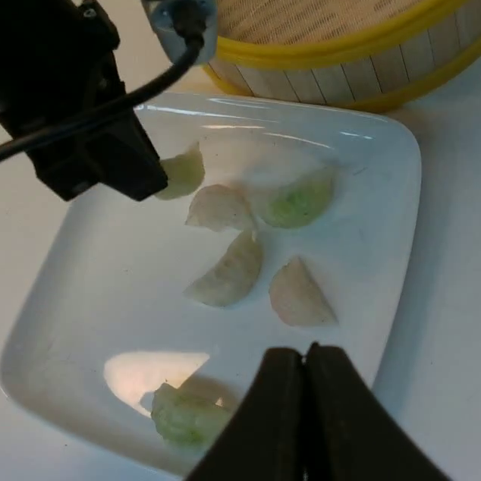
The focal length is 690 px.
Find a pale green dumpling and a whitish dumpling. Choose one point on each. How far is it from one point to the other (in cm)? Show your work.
Pale green dumpling: at (183, 167), depth: about 42.4 cm
Whitish dumpling: at (224, 284), depth: about 41.8 cm
Gap in the image plane: about 7.6 cm
Depth gap = 42.4 - 41.8 = 0.6 cm
Straight-line distance = sqrt(gap in the image plane^2 + depth gap^2) = sqrt(7.6^2 + 0.6^2) = 7.6 cm
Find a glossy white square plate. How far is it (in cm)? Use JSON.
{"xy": [112, 335], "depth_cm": 44.4}
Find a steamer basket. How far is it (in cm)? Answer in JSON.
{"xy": [366, 70], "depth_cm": 41.6}
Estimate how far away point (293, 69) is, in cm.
41.9
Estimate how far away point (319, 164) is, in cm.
44.2
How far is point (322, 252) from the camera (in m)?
0.42
